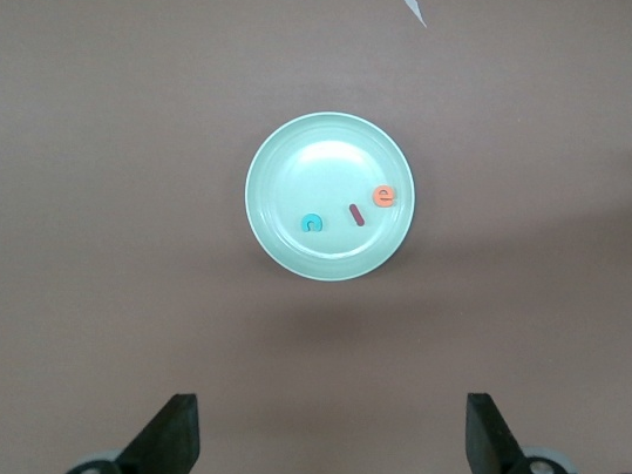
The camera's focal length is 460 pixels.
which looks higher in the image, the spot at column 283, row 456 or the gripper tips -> The gripper tips
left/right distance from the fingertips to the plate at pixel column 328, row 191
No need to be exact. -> 0.03 meters left
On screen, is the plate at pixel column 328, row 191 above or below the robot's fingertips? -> Above
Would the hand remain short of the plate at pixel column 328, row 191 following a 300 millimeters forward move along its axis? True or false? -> True
